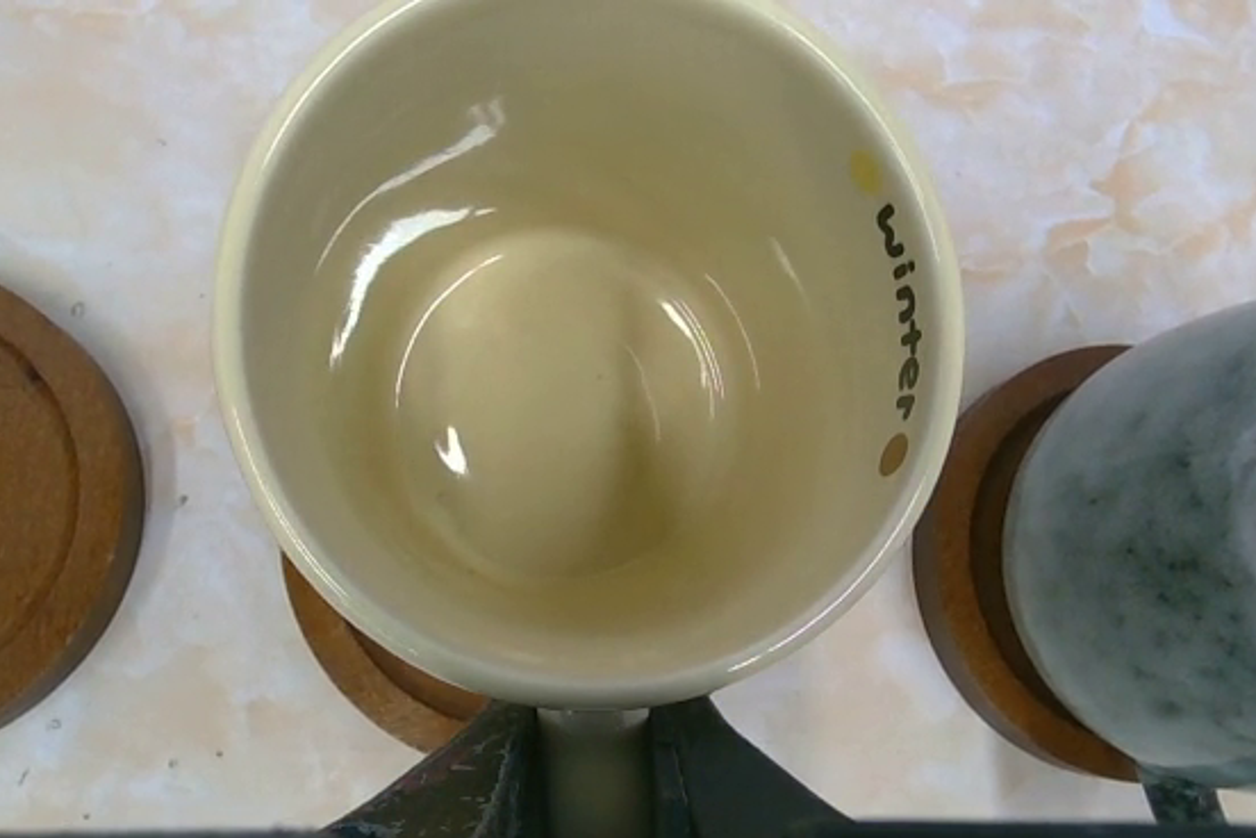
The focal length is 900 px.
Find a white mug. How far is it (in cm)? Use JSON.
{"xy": [590, 313], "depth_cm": 14.4}
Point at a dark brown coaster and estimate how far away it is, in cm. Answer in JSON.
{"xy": [422, 711], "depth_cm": 19.1}
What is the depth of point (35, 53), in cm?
21.0
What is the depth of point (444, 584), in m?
0.125
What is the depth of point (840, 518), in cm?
11.2
